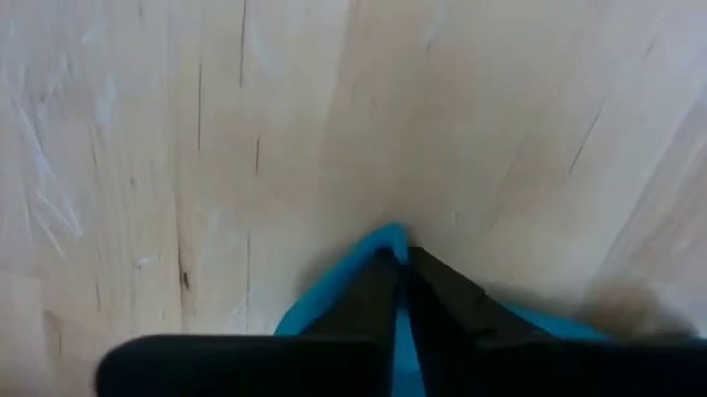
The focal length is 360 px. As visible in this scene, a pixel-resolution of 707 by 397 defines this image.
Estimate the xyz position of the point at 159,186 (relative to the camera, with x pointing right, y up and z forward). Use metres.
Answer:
(-0.059, 0.004, 0.106)

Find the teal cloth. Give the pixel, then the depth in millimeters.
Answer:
(380,234), 103 millimeters

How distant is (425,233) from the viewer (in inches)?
4.11

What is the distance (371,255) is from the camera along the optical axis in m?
0.105

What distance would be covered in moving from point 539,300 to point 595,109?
5.8 centimetres

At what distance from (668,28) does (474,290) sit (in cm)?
7.5

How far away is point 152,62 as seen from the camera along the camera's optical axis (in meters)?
0.091

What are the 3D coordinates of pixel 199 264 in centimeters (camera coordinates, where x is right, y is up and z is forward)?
(-5.1, -2.0, 11.6)

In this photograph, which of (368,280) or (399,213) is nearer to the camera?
(368,280)

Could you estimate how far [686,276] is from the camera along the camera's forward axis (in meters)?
0.105

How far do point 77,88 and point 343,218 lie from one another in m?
0.081

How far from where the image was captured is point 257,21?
0.286ft

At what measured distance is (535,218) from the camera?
0.102m

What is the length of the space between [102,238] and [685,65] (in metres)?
0.168

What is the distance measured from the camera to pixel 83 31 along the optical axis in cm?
8.9

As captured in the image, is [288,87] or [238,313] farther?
[238,313]

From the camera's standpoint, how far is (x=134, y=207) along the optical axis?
0.108m
